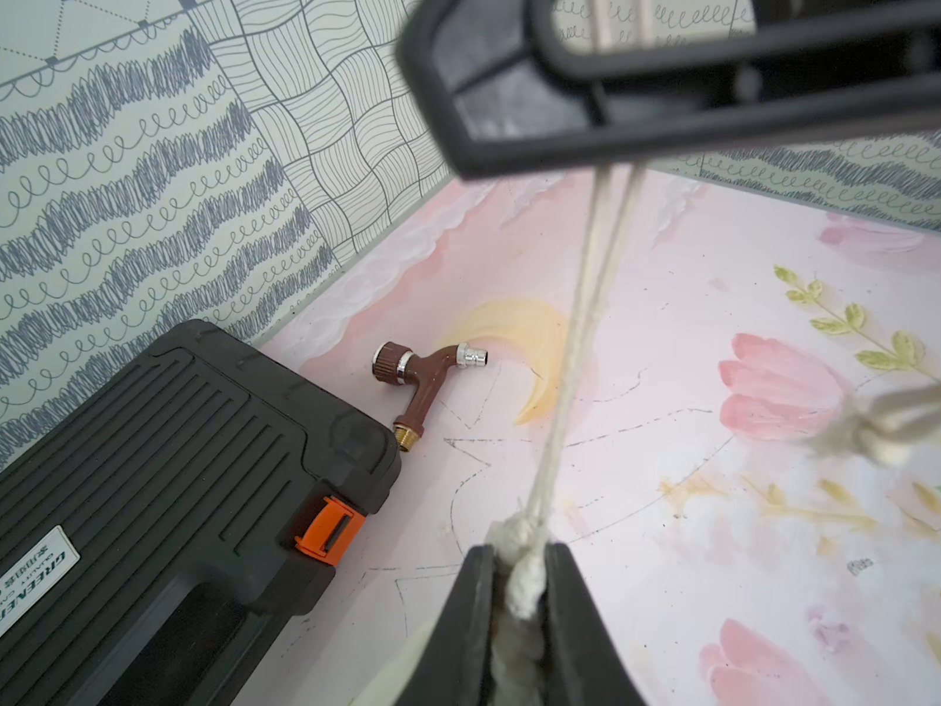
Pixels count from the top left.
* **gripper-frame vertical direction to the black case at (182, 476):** down
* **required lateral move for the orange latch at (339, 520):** left
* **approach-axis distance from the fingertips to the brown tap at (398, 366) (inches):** 10.6
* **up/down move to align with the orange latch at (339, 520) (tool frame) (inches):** 5.7 down
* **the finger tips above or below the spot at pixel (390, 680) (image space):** above
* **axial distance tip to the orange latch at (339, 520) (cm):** 13.7
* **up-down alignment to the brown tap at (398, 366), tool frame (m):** 0.102 down
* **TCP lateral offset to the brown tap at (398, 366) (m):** 0.116 to the left
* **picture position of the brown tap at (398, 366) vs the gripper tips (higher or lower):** higher
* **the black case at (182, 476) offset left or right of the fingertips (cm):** 24.5 to the left
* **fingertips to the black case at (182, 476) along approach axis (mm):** 155
